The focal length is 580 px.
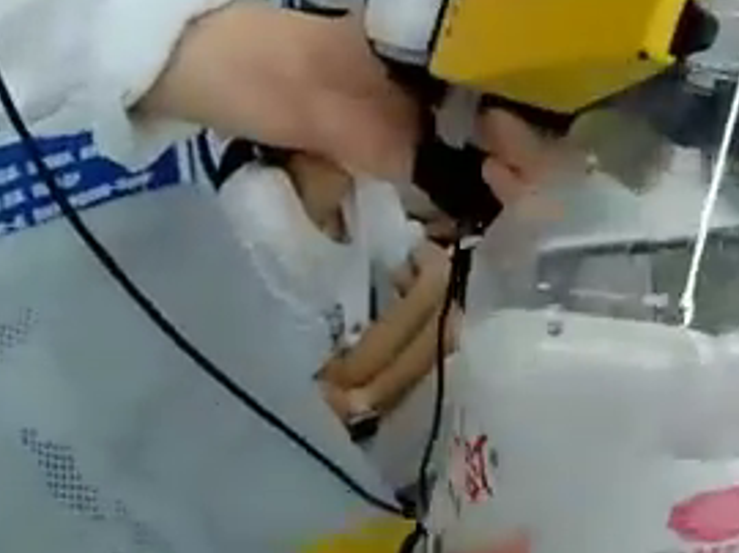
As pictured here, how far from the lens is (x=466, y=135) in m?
0.169

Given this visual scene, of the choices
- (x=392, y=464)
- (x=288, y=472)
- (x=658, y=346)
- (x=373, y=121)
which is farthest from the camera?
(x=392, y=464)

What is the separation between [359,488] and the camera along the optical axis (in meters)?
0.358

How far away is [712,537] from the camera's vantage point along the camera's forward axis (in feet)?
0.175

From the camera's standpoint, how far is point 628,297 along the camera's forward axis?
2.21 inches

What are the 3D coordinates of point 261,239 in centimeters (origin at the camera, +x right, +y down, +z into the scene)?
(-13.7, -4.4, 71.0)

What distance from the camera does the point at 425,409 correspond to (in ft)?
2.419

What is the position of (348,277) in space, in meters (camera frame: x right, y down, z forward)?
(-0.029, 0.002, 0.804)

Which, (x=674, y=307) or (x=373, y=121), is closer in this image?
(x=674, y=307)

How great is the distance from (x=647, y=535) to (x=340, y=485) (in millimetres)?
311

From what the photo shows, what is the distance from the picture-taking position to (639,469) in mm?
54

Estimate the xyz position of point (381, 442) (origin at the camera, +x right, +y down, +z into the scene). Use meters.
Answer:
(0.007, 0.202, 0.700)

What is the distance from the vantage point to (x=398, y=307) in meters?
0.815

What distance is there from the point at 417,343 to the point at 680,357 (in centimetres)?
76.1

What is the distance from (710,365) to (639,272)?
0.50 inches

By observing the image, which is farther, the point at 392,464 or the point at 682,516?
the point at 392,464

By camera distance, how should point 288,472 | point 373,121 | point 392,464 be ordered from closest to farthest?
point 373,121 → point 288,472 → point 392,464

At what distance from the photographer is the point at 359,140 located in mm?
211

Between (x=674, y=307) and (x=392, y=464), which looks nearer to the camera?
(x=674, y=307)

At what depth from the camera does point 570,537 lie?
60mm

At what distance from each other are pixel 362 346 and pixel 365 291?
0.086 meters

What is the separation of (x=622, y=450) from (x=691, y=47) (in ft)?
0.164
